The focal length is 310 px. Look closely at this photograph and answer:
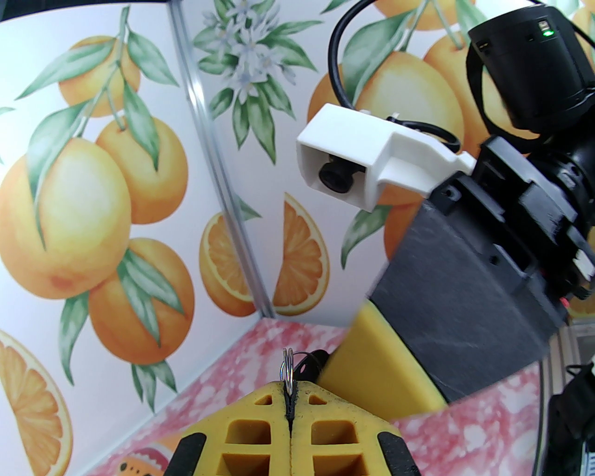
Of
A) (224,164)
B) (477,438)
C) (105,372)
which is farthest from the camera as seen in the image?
(224,164)

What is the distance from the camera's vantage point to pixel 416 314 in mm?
83

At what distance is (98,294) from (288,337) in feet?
1.468

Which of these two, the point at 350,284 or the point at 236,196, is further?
the point at 236,196

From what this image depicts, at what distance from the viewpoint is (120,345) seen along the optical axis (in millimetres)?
530

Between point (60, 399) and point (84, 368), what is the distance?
0.094 metres

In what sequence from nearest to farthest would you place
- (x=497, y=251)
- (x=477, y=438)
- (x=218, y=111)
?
1. (x=497, y=251)
2. (x=477, y=438)
3. (x=218, y=111)

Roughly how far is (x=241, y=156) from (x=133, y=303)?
41.5cm

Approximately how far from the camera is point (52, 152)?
16.62 inches

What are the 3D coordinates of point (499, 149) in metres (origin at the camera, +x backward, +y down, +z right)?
(-0.082, -0.029, 0.066)

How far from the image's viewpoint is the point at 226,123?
0.706 m

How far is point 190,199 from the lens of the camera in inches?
27.70

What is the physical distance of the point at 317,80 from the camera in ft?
1.829

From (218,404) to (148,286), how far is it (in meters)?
0.285

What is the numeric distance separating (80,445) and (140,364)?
0.829ft

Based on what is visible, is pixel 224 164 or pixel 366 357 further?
pixel 224 164

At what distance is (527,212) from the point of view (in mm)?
72

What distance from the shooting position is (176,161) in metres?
0.669

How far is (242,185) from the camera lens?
29.91 inches

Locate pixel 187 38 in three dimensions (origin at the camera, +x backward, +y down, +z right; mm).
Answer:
(-643, -513, -280)

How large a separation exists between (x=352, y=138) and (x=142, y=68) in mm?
676

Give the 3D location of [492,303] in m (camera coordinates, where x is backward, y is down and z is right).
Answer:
(-0.068, 0.017, 0.051)

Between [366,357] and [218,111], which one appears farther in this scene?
[218,111]
